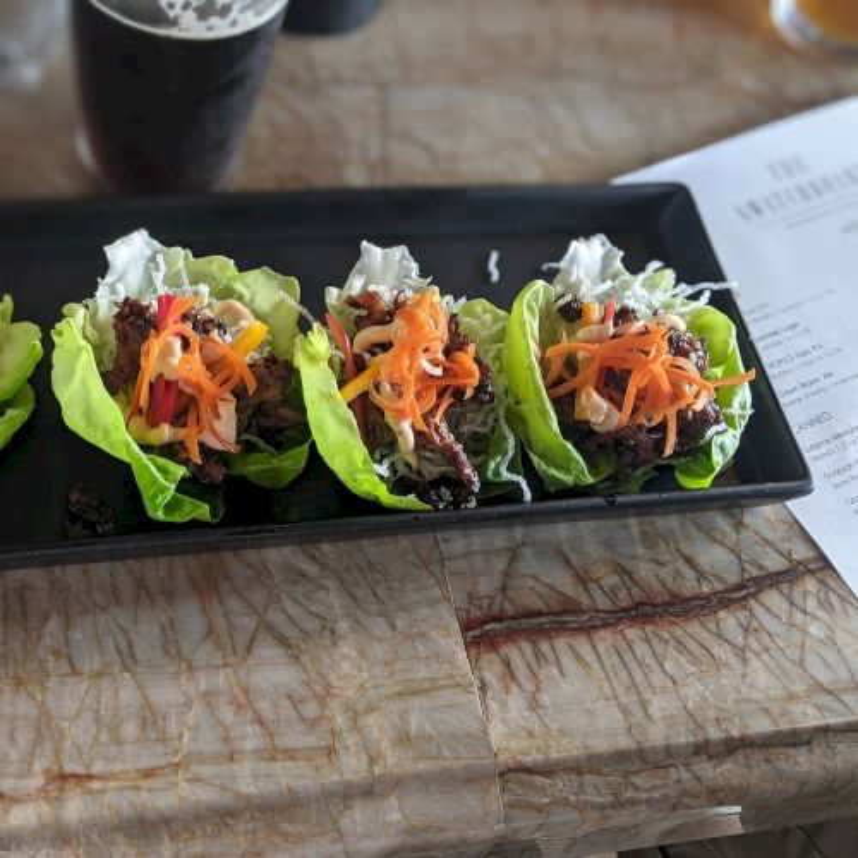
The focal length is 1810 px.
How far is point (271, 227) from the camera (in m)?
0.684
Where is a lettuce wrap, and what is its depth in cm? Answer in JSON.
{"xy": [186, 374], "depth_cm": 59.8}
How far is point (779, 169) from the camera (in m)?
0.775
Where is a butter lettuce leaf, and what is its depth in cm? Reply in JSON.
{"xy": [145, 285], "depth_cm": 63.4}
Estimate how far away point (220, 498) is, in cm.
61.0
